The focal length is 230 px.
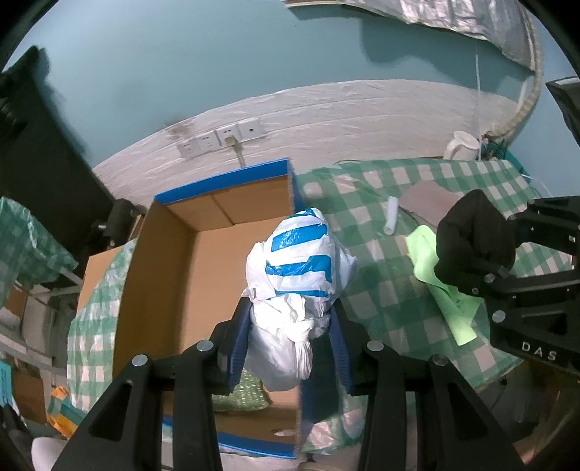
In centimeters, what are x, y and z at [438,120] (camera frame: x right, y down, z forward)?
(62.3, -49.0, 70.3)

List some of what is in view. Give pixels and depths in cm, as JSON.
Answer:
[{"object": "green packet", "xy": [241, 397], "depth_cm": 21.5}, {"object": "open blue cardboard box", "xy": [168, 254], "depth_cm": 32.4}]

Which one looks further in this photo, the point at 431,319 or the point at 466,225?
the point at 431,319

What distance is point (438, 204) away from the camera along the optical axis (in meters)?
0.318

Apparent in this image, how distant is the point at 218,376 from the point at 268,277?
0.047 meters

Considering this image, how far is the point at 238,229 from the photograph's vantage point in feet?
1.217

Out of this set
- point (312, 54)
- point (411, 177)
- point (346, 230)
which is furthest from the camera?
point (312, 54)

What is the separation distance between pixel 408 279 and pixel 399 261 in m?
0.031

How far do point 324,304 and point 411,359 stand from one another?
1.85 inches

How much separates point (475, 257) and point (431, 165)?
14.44 inches

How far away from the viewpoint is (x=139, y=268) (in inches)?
10.25

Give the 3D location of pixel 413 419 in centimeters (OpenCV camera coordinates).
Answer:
(14.3, 20.9, 16.1)

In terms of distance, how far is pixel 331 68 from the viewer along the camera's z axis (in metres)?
0.571

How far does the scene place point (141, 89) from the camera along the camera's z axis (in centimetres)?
52.4

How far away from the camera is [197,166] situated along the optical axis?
0.845 metres

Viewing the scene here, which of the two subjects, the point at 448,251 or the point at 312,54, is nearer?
the point at 448,251

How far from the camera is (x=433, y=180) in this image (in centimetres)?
36.6

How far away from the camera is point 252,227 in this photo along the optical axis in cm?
36.7
